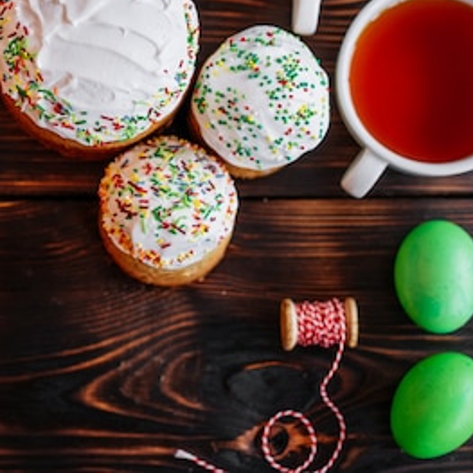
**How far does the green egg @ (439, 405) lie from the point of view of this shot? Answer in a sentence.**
It's about 81.2 cm away.

